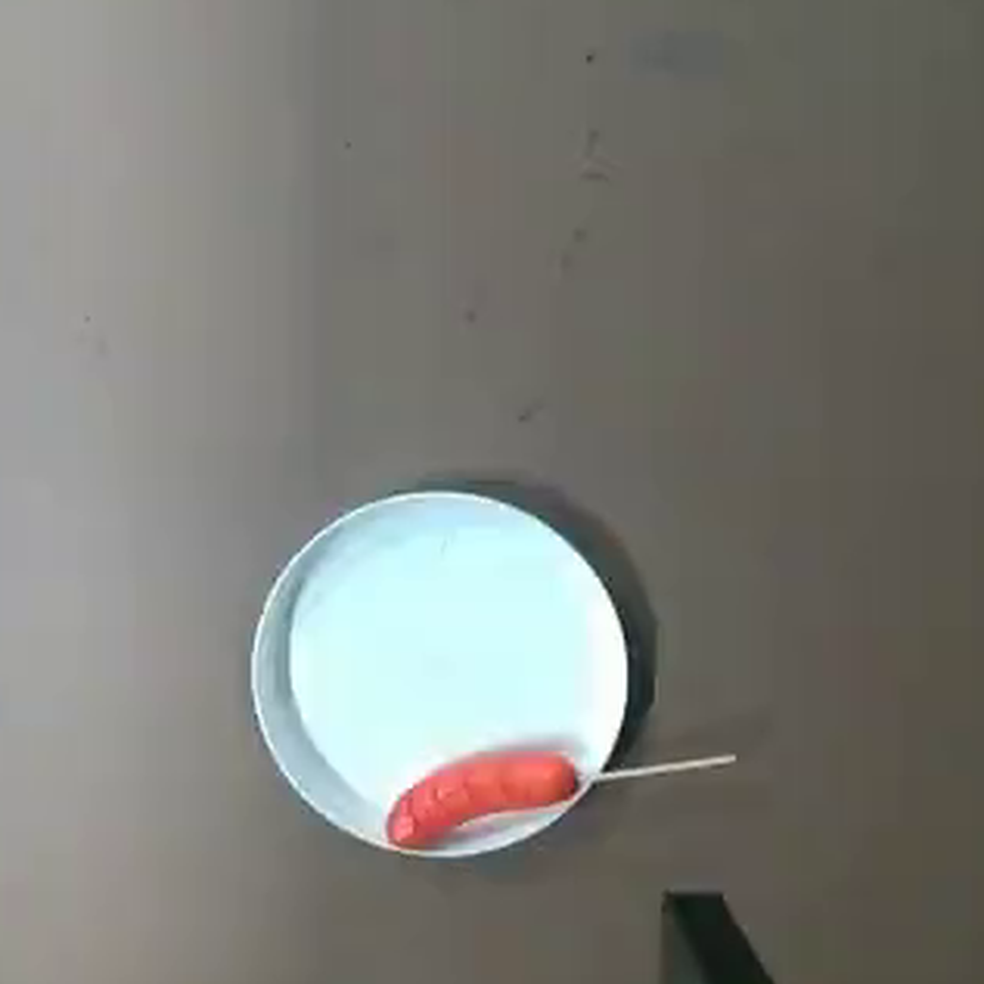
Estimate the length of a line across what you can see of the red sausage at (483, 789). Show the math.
Physical span ≈ 9.3 cm
Edges: (388, 822), (567, 761)
Span in pixels = √((567 - 388)² + (822 - 761)²) = 189 px
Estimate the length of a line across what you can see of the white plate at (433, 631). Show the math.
Physical span ≈ 18.4 cm
Edges: (260, 714), (612, 605)
Span in pixels = √((612 - 260)² + (714 - 605)²) = 368 px
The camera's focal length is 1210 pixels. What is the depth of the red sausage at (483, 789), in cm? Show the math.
Depth = focal length · physical span / span in pixels = 1210 · 9.3 / 189 = 59.5 cm
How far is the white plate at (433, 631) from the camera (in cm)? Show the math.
Depth = focal length · physical span / span in pixels = 1210 · 18.4 / 368 = 60.5 cm
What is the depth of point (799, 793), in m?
0.60
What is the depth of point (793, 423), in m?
0.58
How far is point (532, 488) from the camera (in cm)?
59.4
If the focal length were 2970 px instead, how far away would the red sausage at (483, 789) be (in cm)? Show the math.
Depth = focal length · physical span / span in pixels = 2970 · 9.3 / 189 = 146.1 cm
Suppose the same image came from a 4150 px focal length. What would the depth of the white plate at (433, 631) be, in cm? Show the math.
Depth = focal length · physical span / span in pixels = 4150 · 18.4 / 368 = 207.5 cm
